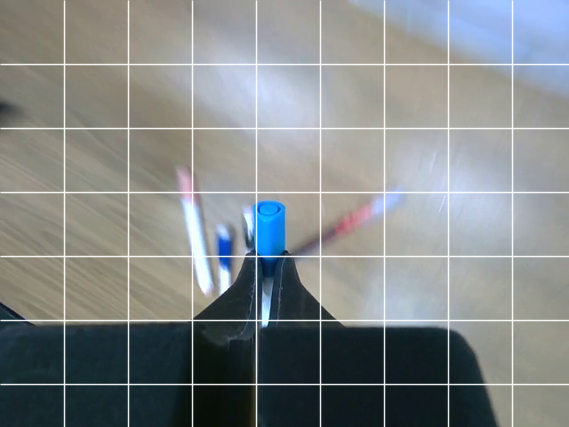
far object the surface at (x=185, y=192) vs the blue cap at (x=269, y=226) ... the surface at (x=185, y=192)
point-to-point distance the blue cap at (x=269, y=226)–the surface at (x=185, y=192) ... 22.1 cm
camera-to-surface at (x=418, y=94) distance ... 28.6 cm
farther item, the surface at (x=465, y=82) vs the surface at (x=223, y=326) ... the surface at (x=465, y=82)
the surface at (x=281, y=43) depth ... 29.9 cm
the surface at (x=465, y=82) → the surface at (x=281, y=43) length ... 15.4 cm
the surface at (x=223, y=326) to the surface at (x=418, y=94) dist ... 27.2 cm
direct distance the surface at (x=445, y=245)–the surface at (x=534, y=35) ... 17.6 cm
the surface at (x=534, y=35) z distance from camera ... 26.4 cm
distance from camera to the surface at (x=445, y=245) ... 30.2 cm
